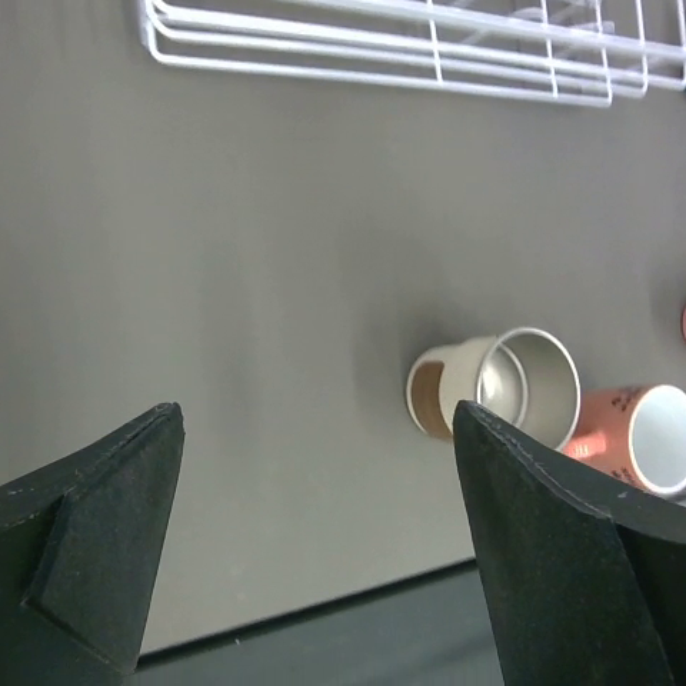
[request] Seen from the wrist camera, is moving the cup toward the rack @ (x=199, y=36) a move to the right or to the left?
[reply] left
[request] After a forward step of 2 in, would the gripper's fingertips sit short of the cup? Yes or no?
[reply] yes
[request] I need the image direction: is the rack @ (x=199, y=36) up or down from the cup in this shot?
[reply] up
